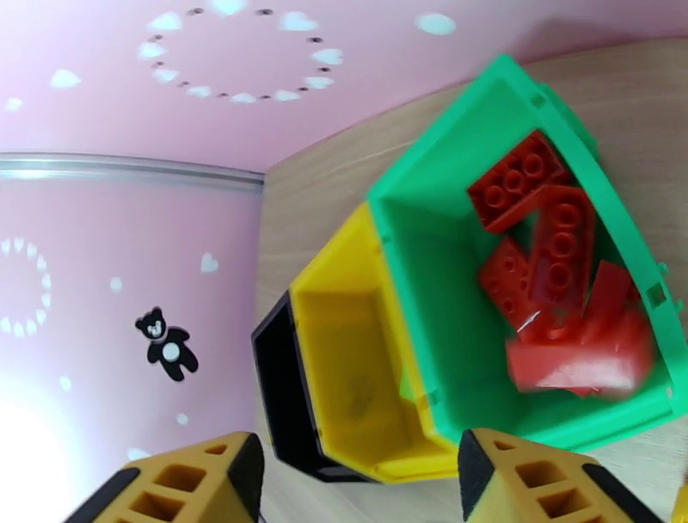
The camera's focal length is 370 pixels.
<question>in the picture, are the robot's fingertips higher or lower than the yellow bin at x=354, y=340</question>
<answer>The robot's fingertips are lower in the picture.</answer>
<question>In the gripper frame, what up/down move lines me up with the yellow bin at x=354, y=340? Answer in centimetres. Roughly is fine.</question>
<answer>Move the gripper 10 cm down.</answer>
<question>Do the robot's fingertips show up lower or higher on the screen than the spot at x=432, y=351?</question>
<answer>In the frame, the robot's fingertips appear lower than the spot at x=432, y=351.</answer>
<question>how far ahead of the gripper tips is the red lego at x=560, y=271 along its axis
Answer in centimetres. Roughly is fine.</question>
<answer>7 cm in the pointing direction.</answer>
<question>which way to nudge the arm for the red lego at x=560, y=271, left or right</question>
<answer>It's right for the red lego at x=560, y=271.</answer>
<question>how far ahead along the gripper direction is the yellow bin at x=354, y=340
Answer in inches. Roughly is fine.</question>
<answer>7 in ahead.</answer>
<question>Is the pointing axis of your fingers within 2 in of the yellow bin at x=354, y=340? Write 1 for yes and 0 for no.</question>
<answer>0</answer>
